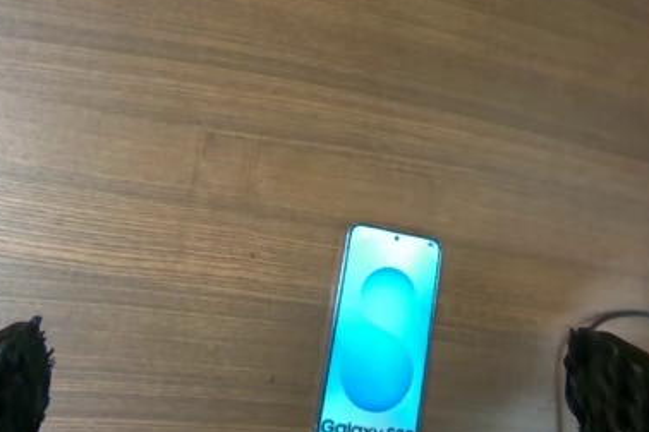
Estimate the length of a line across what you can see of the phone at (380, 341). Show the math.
Actual size ≈ 6.8 cm
Endpoints: (331, 334), (428, 348)
Apparent size = √((428 − 331)² + (348 − 334)²) = 98 px
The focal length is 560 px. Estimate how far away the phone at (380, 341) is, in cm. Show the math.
Distance = focal length × actual size ÷ apparent size = 560 × 6.8 ÷ 98 = 38.9 cm
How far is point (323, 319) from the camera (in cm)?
37.5
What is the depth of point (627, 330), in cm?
43.7
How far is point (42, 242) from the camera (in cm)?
33.8
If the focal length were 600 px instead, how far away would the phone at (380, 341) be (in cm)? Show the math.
Distance = focal length × actual size ÷ apparent size = 600 × 6.8 ÷ 98 = 41.6 cm
